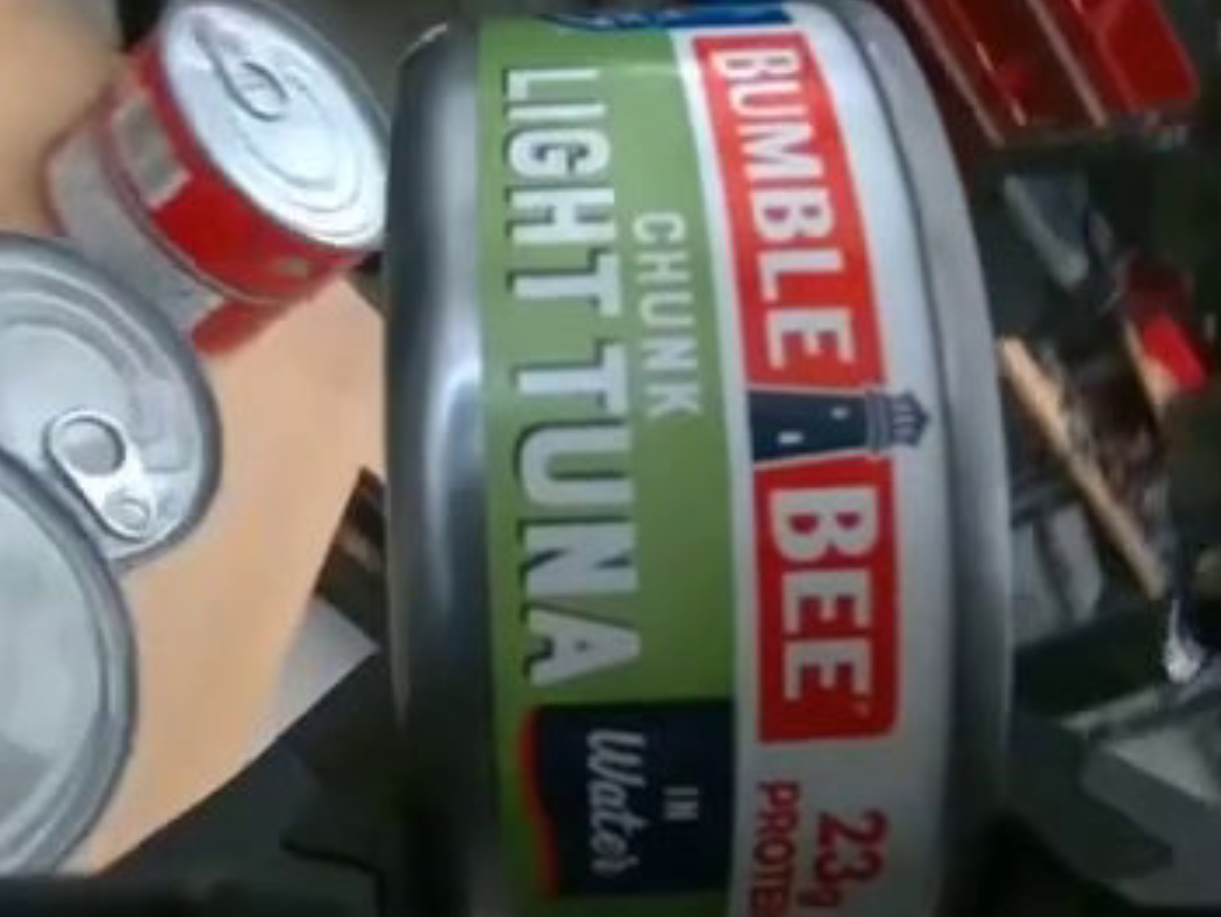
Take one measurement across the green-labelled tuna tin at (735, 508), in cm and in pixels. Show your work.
Real size ≈ 3.6 cm
Opposite edges: (392, 517), (1006, 501)
Apparent size = √((1006 − 392)² + (517 − 501)²) = 614 px
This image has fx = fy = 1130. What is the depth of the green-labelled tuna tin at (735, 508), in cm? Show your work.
Depth = focal length × real size ÷ apparent size = 1130 × 3.6 ÷ 614 = 6.6 cm
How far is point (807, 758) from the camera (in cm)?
6.6
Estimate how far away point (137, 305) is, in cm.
28.3
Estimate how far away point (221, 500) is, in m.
0.324
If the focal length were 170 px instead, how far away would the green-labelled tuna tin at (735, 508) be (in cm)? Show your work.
Depth = focal length × real size ÷ apparent size = 170 × 3.6 ÷ 614 = 1.0 cm
